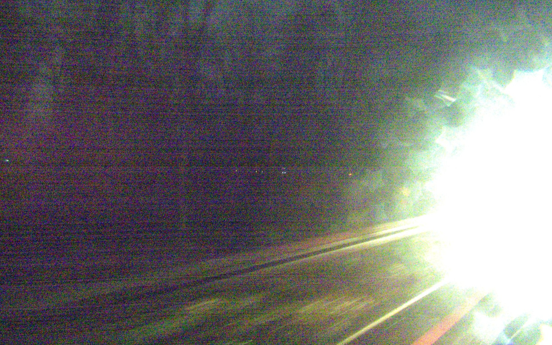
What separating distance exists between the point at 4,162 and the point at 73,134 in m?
1.02

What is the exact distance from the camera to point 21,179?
16.1 feet

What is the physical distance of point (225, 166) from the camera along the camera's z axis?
25.2 ft

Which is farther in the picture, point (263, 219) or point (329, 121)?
point (329, 121)

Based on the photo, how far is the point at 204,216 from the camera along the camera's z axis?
7.57 m

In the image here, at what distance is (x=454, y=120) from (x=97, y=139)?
87.9ft

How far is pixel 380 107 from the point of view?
80.2 feet

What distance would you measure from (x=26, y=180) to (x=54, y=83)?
5.10ft

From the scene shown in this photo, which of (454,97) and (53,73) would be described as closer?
(53,73)

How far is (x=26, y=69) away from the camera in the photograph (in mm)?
4522

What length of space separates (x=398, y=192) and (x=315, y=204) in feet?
22.0

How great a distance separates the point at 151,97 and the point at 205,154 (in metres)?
63.2

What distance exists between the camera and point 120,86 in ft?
16.3

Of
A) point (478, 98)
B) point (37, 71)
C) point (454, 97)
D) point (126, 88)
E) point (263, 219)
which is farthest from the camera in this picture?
point (454, 97)

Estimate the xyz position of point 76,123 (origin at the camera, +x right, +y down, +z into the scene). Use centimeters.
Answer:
(-359, -84, 545)

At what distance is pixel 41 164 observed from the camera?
4.97m

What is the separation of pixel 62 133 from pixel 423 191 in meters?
13.5

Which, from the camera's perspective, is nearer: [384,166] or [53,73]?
[53,73]

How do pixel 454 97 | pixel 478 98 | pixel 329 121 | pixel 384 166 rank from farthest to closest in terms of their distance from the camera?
pixel 329 121 → pixel 454 97 → pixel 478 98 → pixel 384 166

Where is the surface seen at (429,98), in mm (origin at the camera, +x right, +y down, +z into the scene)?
(13803, -6420, 27462)

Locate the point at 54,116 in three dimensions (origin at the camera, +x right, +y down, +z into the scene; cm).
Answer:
(-370, -91, 506)

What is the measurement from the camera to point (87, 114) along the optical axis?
4942 millimetres

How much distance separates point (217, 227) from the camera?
64.2ft
